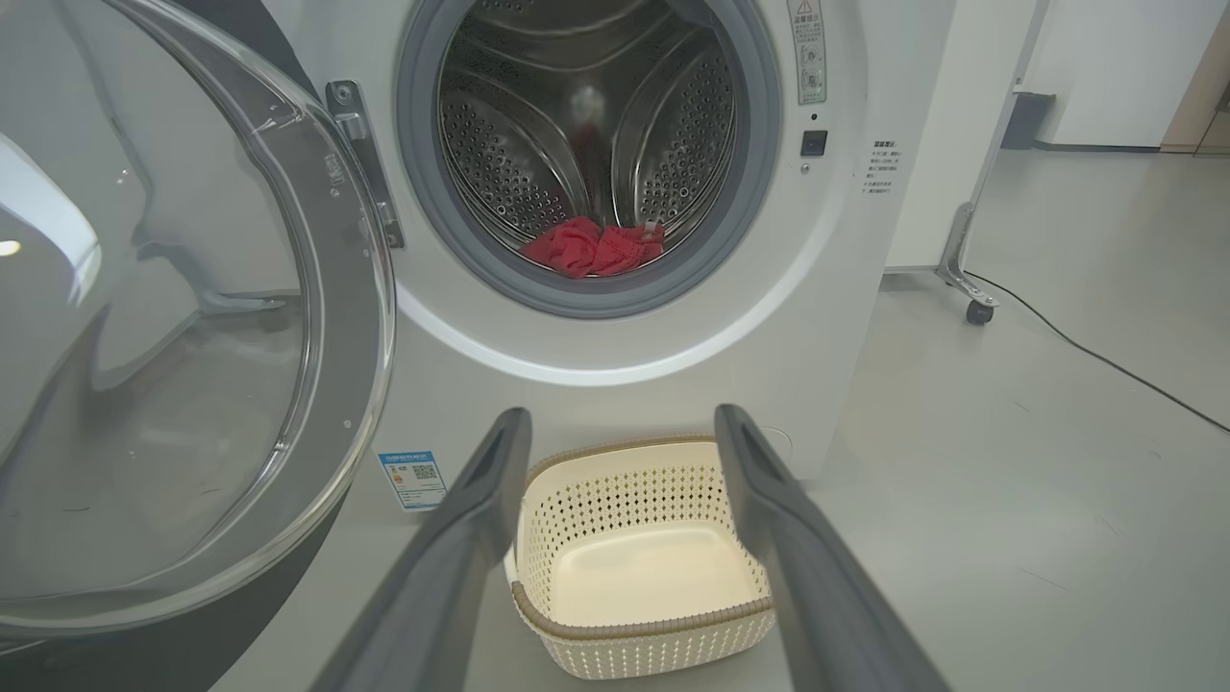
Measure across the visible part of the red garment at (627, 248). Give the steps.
True size ≈ 7.4 cm
Opposite edges: (596, 252), (662, 245)
Size in pixels = √((662 − 596)² + (252 − 245)²) = 66 px
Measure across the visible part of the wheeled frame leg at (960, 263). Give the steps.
True size ≈ 23.2 cm
Opposite edges: (951, 226), (976, 323)
Size in pixels = √((976 − 951)² + (323 − 226)²) = 100 px
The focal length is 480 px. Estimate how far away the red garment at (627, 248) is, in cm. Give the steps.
Distance = focal length × true size ÷ size in pixels = 480 × 7.4 ÷ 66 = 53.8 cm
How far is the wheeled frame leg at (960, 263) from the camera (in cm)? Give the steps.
Distance = focal length × true size ÷ size in pixels = 480 × 23.2 ÷ 100 = 111.4 cm
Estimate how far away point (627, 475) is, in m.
0.556
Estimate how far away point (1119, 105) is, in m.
2.417
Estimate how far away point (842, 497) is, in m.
0.636
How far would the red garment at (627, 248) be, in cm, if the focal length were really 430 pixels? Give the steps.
Distance = focal length × true size ÷ size in pixels = 430 × 7.4 ÷ 66 = 48.2 cm
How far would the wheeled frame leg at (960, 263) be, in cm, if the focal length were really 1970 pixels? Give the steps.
Distance = focal length × true size ÷ size in pixels = 1970 × 23.2 ÷ 100 = 457.0 cm
